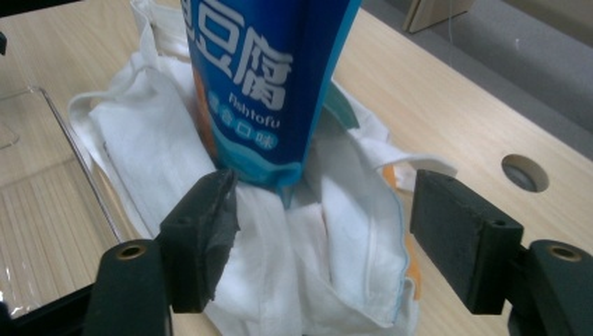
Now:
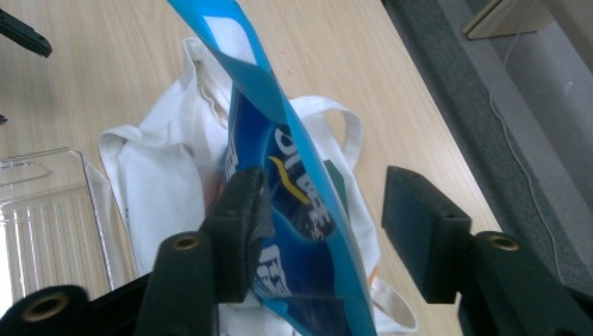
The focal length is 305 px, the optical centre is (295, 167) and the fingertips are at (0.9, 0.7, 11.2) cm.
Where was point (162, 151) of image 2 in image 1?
[133, 98]
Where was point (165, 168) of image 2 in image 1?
[140, 109]
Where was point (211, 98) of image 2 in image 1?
[173, 55]
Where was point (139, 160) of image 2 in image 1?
[110, 110]
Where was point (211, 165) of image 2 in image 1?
[187, 95]
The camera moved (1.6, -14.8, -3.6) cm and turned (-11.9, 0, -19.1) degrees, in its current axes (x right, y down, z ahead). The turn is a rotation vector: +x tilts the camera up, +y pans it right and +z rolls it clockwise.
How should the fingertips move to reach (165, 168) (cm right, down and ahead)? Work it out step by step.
Match in image 1: (140, 109)
Lens distortion: small
With the camera's turn undone = (140, 109) rotated by (11.9, 0, 19.1) degrees = (168, -13)
Disparity in y = -13 − 168 = -181 px
Pixels from centre = -13 − 167 = -180 px
Depth = (focal length × move down − pixels from centre × move ahead) / disparity = (305 × (-14.8) − (-180) × (-3.6)) / (-181) = (-4514 − 648) / (-181) = -5162 / (-181) = 28.5 cm
Right of the camera = (x − centre x) × depth / focal length = (165 − 295) × 28.5 / 305 = -12.1 cm
Down from the camera = (y − centre y) × depth / focal length = (168 − 167) × 28.5 / 305 = 0.1 cm
Offset = (right, down, depth) − fingertips = (-12.1, 0.1, 28.5) − (0.9, 0.7, 11.2) = (-13.0, -0.6, 17.3) cm
Would closing now pinch that exact spot? no
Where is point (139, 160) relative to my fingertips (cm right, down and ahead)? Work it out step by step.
Match in image 1: (110, 110)
Lens distortion: small
With the camera's turn undone = (110, 110) rotated by (11.9, 0, 19.1) degrees = (136, -23)
Disparity in y = -23 − 160 = -183 px
Pixels from centre = -23 − 167 = -190 px
Depth = (focal length × move down − pixels from centre × move ahead) / disparity = (305 × (-14.8) − (-190) × (-3.6)) / (-183) = (-4514 − 684) / (-183) = -5198 / (-183) = 28.4 cm
Right of the camera ≈ -14.7 cm
Down from the camera ≈ -0.7 cm
Offset = (right, down, depth) − fingertips = (-14.7, -0.7, 28.4) − (0.9, 0.7, 11.2) = (-15.6, -1.4, 17.2) cm
Would closing now pinch that exact spot? no
